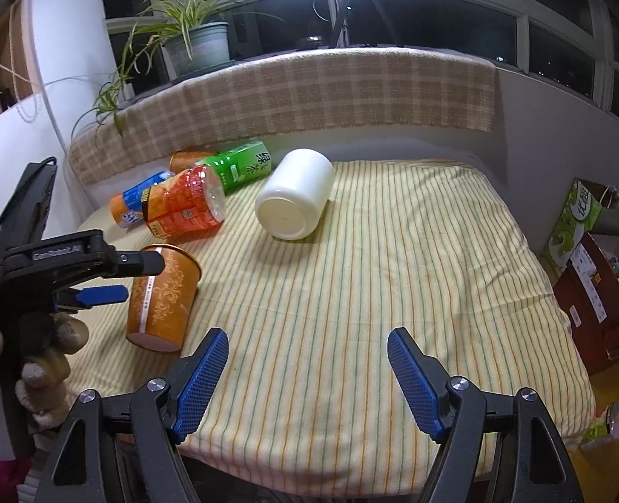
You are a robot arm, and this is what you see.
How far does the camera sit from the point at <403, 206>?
Approx. 0.297 m
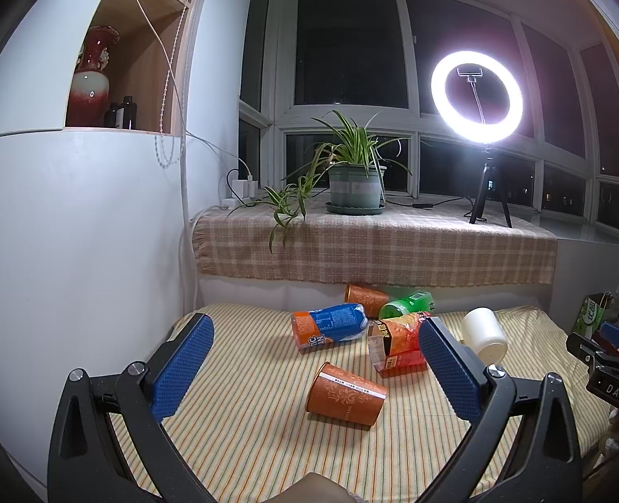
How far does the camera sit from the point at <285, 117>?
Approx. 1.087 m
